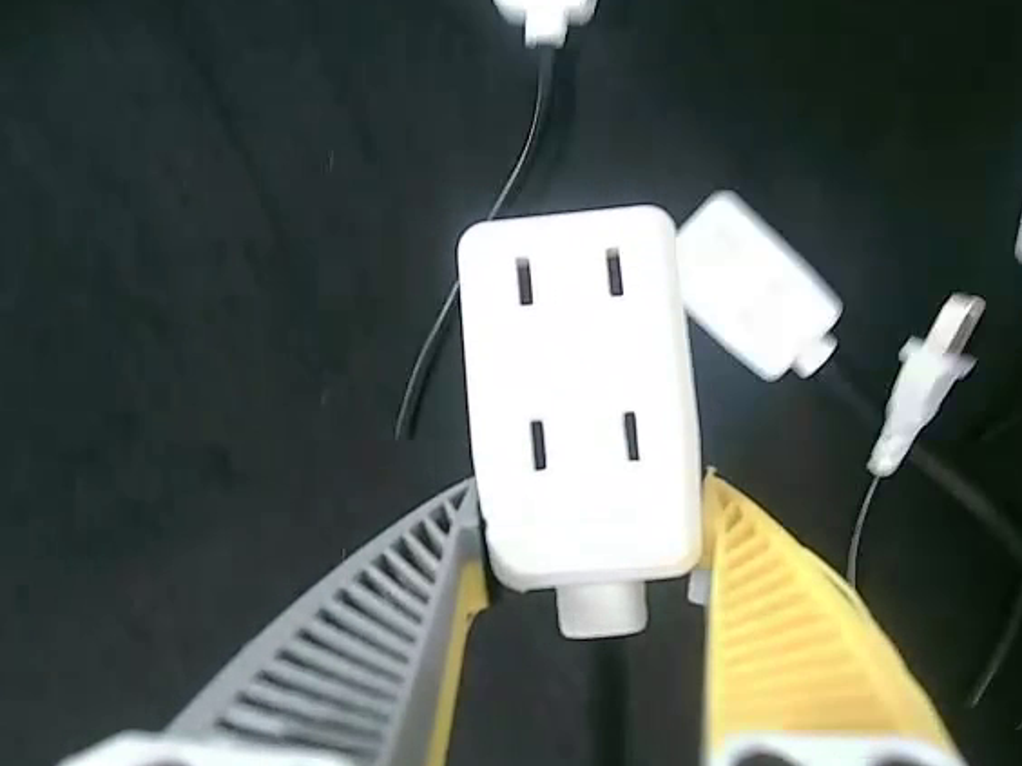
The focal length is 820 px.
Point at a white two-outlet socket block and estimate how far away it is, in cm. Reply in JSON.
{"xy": [582, 401], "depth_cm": 11.7}
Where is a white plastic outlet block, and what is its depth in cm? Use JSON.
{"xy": [751, 290], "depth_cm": 22.9}
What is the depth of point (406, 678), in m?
0.088
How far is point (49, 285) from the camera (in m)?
0.276
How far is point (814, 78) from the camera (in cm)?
23.8
